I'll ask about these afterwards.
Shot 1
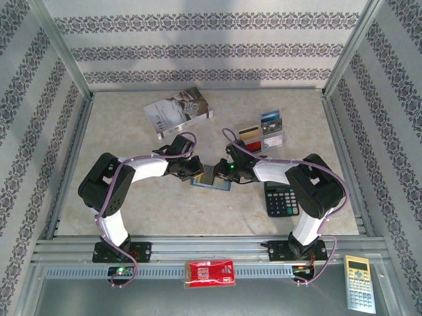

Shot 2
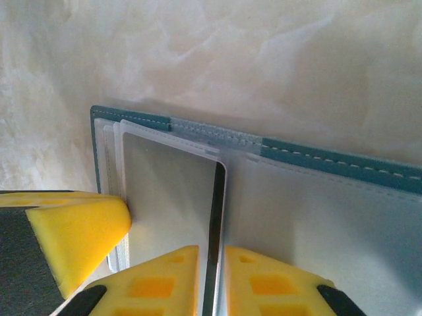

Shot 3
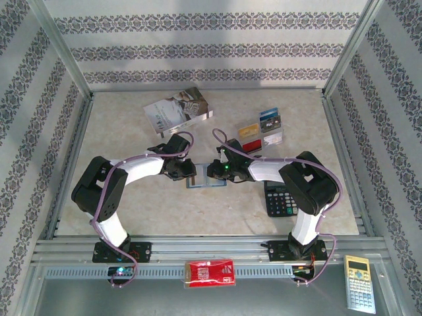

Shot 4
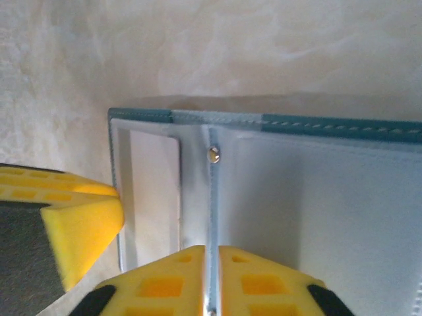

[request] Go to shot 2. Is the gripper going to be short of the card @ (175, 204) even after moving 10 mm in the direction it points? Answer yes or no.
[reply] Yes.
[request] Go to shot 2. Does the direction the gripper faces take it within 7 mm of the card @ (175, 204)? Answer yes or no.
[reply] No.
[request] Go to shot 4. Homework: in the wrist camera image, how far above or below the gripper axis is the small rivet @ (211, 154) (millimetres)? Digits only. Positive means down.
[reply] -33
